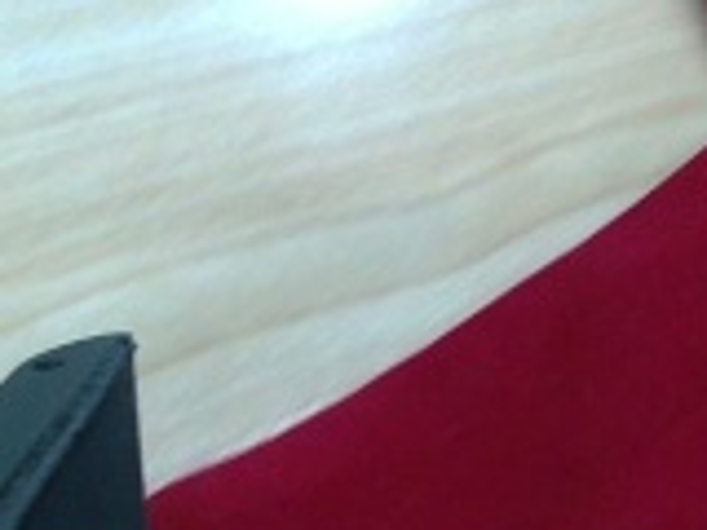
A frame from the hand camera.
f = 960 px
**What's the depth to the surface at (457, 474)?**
The camera is 0.141 meters from the surface at (457, 474).

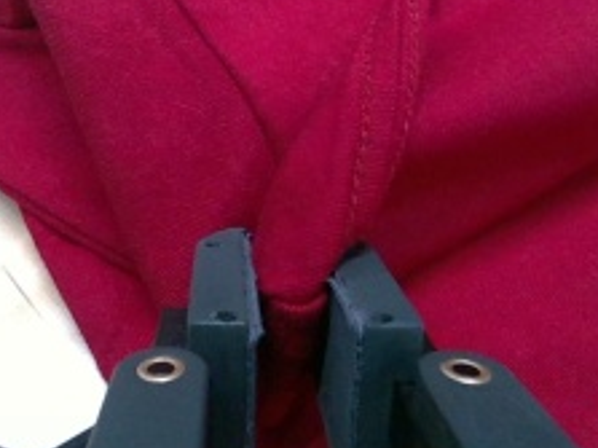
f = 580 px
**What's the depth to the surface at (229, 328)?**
The camera is 0.073 meters from the surface at (229, 328).

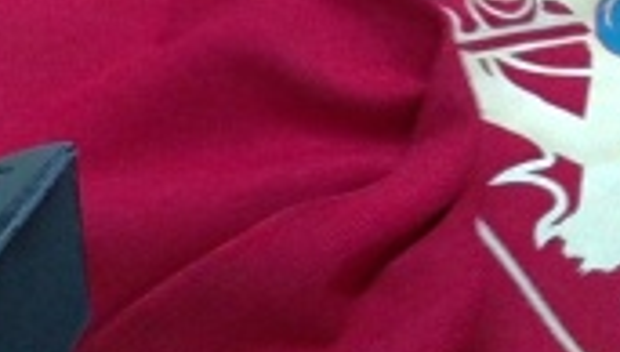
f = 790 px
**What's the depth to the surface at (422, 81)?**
The camera is 0.156 meters from the surface at (422, 81).

